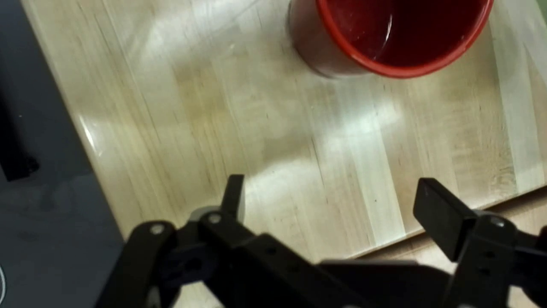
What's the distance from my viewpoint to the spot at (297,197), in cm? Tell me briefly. From the viewpoint of this photo, the spot at (297,197) is 23.9 centimetres away.
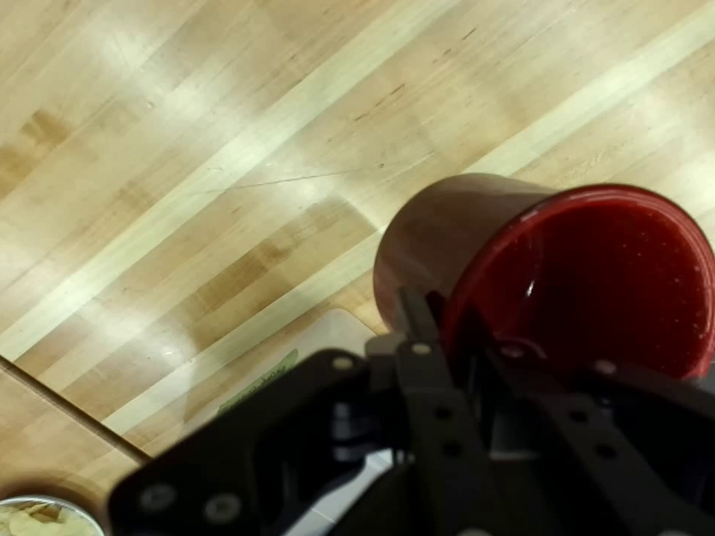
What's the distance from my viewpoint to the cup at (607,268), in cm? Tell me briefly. From the viewpoint of this photo, the cup at (607,268) is 20.1 centimetres away.
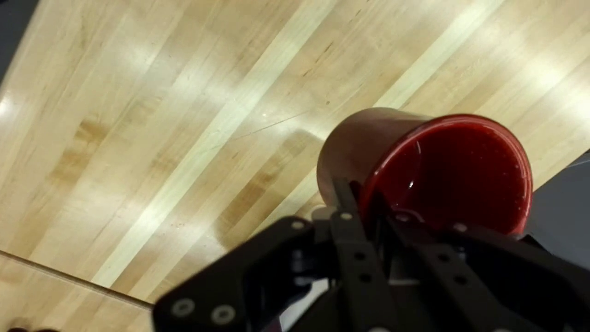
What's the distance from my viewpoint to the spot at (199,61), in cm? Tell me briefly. From the viewpoint of this photo, the spot at (199,61) is 32.8 centimetres away.
